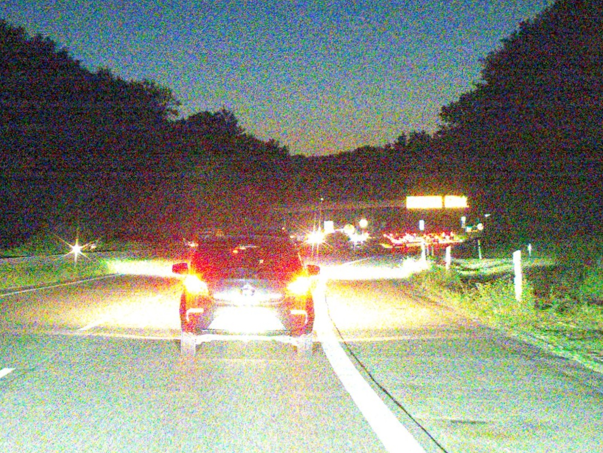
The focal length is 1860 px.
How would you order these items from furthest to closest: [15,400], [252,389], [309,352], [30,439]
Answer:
[309,352], [252,389], [15,400], [30,439]

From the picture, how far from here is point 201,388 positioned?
59.2ft

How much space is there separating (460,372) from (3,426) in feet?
25.2

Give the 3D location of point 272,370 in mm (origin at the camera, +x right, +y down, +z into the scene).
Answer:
(-329, 1591, 20672)

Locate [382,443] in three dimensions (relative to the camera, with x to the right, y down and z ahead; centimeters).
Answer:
(59, 157, 1359)

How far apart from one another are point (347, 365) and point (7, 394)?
18.5ft

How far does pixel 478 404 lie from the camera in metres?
17.0

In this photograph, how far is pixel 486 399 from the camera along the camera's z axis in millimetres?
17574

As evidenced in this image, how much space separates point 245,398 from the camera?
17.1 m

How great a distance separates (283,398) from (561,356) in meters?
7.90

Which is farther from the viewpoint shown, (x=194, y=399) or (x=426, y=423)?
(x=194, y=399)

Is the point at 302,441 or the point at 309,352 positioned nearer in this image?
the point at 302,441

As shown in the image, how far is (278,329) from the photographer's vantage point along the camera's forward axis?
68.9 ft

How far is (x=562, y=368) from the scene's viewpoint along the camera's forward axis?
21.9m

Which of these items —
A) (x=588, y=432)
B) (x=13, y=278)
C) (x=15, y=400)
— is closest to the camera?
(x=588, y=432)

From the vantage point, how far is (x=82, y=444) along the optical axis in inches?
516

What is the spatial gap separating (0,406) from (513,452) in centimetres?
479

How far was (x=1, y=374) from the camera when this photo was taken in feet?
63.3

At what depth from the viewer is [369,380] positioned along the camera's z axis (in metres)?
19.6

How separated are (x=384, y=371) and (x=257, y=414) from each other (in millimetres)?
5398

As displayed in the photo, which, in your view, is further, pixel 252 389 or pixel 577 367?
pixel 577 367

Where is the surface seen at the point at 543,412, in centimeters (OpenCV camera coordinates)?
(212, 162, 1636)

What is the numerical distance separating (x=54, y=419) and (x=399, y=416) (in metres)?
2.92
